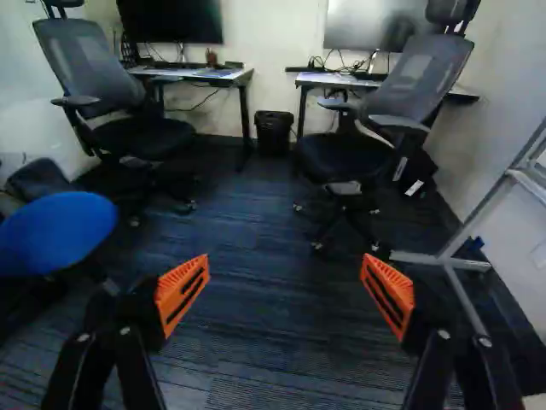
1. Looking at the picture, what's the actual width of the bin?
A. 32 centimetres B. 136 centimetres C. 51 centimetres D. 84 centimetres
A.
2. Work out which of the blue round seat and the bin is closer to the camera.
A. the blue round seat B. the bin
A.
